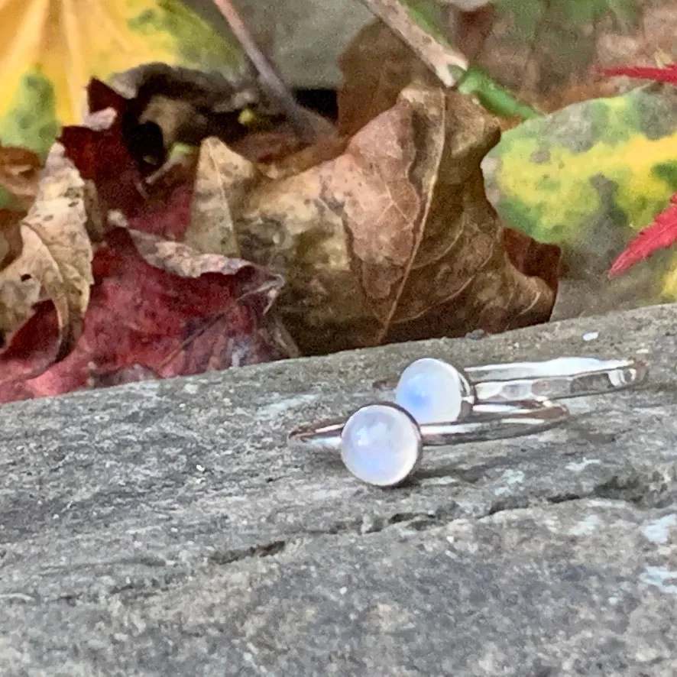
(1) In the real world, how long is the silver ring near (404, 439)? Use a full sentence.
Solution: A ruler laid along the silver ring near (404, 439) would read about 0.7 inches.
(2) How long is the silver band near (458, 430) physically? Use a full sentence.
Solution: In the real world, the longest dimension of the silver band near (458, 430) is about 0.8 inches.
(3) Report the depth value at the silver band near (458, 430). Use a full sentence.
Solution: The silver band near (458, 430) appears at a camera distance of 4.4 inches.
